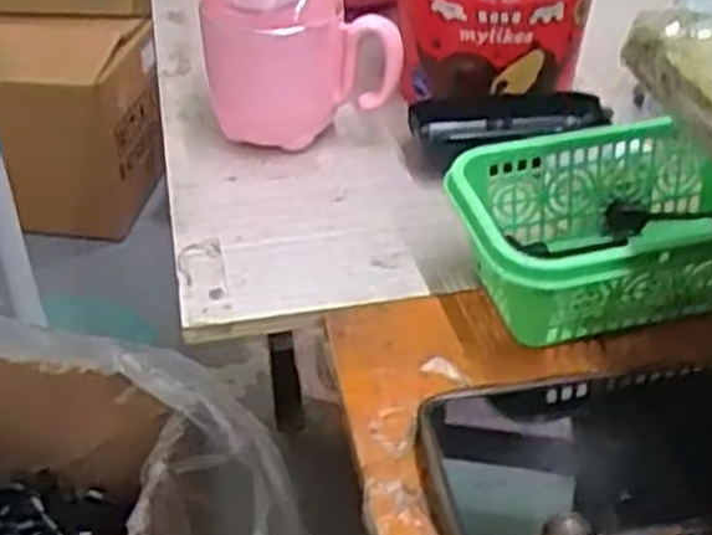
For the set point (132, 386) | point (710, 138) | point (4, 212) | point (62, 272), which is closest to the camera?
point (710, 138)

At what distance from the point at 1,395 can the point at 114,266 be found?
78.8 cm

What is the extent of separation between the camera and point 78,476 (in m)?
0.875

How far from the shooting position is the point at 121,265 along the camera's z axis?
1.600 meters

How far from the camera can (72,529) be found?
2.774ft

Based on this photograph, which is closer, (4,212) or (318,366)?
(318,366)

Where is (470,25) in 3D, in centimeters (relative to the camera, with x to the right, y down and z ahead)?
(6.3, -13.4, 53.1)

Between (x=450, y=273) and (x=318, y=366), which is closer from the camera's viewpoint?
(x=450, y=273)

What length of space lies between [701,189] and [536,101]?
0.112m

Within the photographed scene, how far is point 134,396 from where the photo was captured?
0.791m

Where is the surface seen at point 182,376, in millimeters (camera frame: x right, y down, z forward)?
(-135, 84, 762)

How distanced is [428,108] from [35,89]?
3.510 feet

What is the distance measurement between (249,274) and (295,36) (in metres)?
0.126

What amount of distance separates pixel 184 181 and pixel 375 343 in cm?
16.5

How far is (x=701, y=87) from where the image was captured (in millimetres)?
341

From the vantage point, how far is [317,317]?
0.455 metres

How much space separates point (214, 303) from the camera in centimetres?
45.7

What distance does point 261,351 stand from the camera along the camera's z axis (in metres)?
1.462

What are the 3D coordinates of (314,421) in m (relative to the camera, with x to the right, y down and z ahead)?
(-0.053, 0.196, 1.264)

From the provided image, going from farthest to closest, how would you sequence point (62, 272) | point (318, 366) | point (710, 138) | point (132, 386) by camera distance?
point (62, 272) > point (318, 366) > point (132, 386) > point (710, 138)

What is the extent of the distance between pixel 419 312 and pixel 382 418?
0.069 meters

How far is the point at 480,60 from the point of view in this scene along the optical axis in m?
0.545

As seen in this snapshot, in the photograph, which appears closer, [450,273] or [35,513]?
[450,273]
